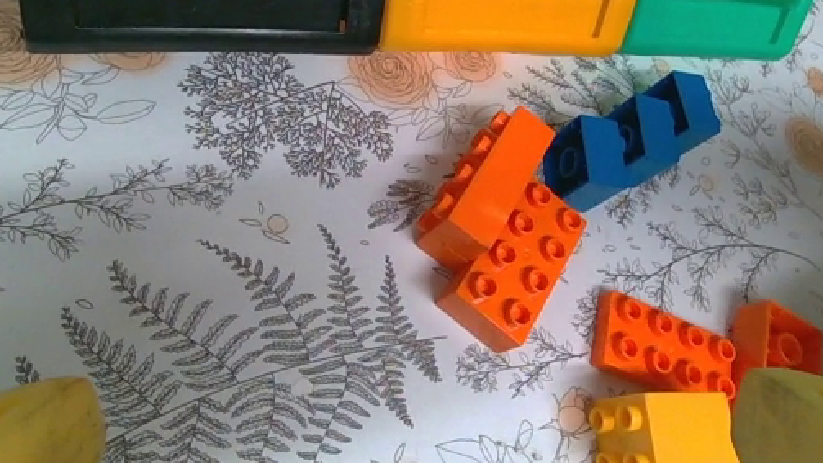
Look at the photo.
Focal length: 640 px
Operator: Of the two sideways gaps around the yellow brick at <658, 439>, is the gap to the left border the smaller one?
Robot: no
Operator: The yellow brick at <658, 439> lands on which side, right or left, if the image is flipped side-to-side?
Robot: left
